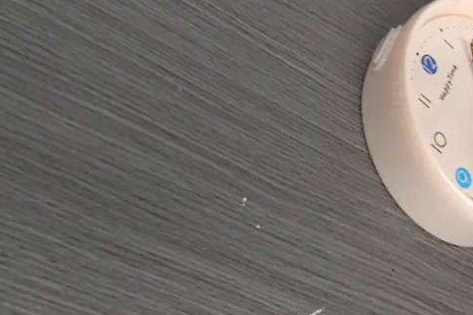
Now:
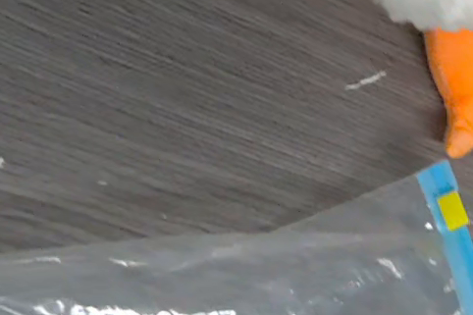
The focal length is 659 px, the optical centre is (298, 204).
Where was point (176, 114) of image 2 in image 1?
out of view
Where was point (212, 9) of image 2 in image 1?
[141, 253]
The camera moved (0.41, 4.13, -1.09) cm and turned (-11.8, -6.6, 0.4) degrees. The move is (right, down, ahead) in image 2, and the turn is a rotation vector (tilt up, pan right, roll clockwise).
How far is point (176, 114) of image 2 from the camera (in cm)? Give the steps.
Same point in image 1: out of view, so can't triangulate
Depth ~ 27.0 cm
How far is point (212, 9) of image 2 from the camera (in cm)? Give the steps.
Same point in image 1: (141, 253)
Lens distortion: small, but non-square pixels can throw off triangulation
Depth ~ 28.1 cm
